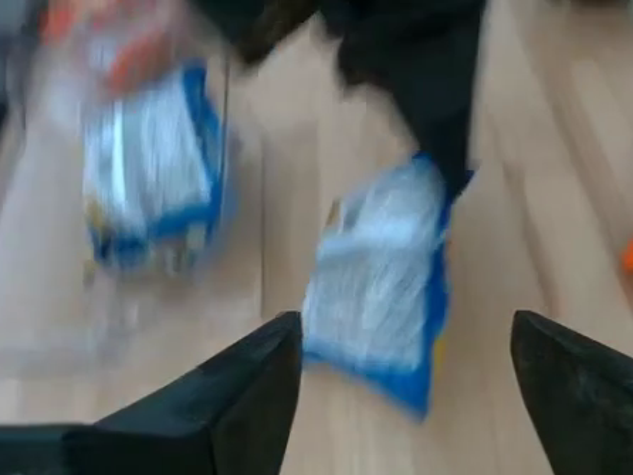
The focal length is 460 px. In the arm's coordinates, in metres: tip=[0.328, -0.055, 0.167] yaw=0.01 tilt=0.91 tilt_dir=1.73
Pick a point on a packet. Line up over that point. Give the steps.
Packet: pixel (381, 285)
Going straight down, the gripper lands at: (445, 452)
Gap right in the image ≈ -0.021 m
Gap up in the image ≈ 0.059 m
Image right, in the arm's axes = (cos(yaw), sin(yaw)) = (cos(0.01), sin(0.01)) = (1.000, 0.010)
Image up, in the arm's axes = (-sin(yaw), cos(yaw)) = (-0.010, 1.000)
Move = gap right × image right + gap up × image up = -0.021 × (1.000, 0.010) + 0.059 × (-0.010, 1.000) = (-0.022, 0.059) m
Target = tip + move = (0.328, -0.055) + (-0.022, 0.059) = (0.306, 0.004) m
Length of the move = √((-0.022)² + 0.059²) = 0.063 m
Already lined up (within 0.02 m)? 0.063 ≥ 0.02, so no
